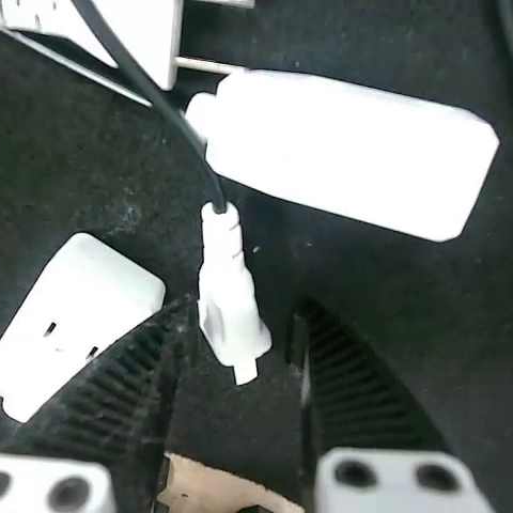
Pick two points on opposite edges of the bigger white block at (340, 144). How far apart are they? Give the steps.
Actual size ~ 5.7 cm
Edge pixels: (189, 103), (482, 184)
Size in the image = sqrt((482 - 189)**2 + (184 - 103)**2) = 304 px
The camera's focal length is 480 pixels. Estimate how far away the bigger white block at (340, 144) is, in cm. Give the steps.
Distance = focal length * actual size / size in the image = 480 * 5.7 / 304 = 9.0 cm
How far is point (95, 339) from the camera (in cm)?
11.9
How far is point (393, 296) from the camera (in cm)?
13.4
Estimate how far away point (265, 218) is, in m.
0.124
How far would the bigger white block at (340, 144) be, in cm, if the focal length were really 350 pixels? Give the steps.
Distance = focal length * actual size / size in the image = 350 * 5.7 / 304 = 6.6 cm
